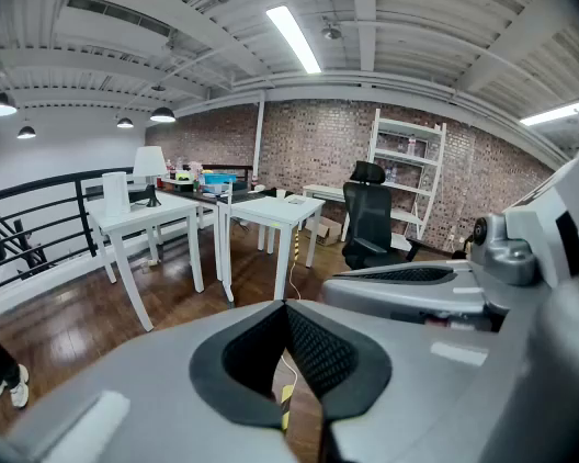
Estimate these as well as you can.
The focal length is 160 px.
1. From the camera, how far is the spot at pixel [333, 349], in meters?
0.065 meters
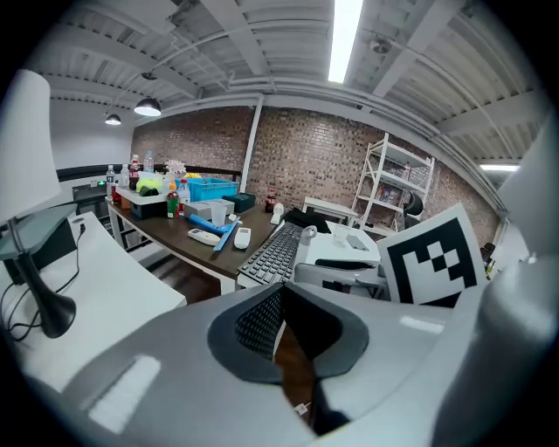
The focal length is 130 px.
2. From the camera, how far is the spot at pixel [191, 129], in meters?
2.449 meters
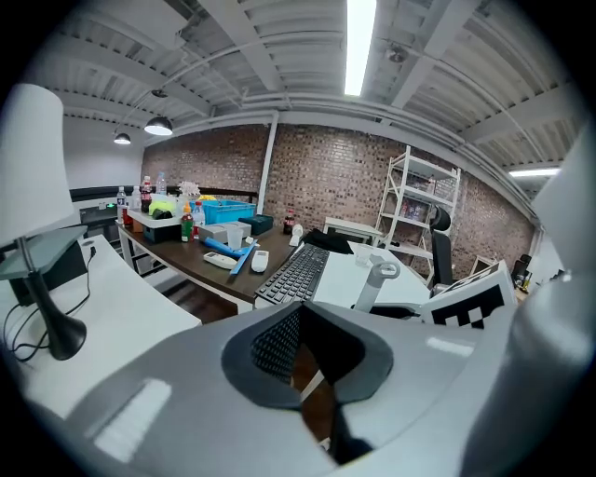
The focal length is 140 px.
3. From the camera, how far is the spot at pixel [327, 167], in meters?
2.274 meters
